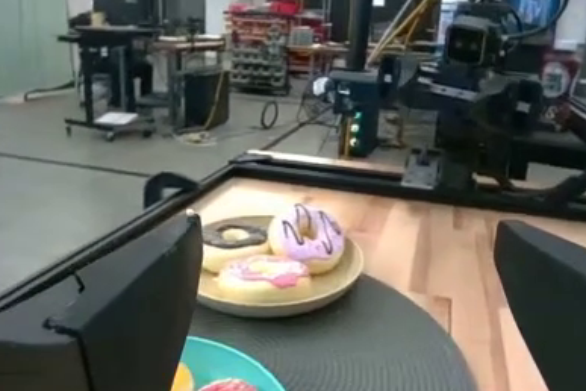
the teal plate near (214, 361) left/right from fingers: 7.4 cm to the left
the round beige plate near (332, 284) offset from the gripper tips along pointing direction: 25.4 cm
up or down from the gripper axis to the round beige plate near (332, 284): down
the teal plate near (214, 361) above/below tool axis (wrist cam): 18.1 cm down
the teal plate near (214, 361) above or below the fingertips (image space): below
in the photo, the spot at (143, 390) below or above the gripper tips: below
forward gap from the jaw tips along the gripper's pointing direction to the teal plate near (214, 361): 15.6 cm
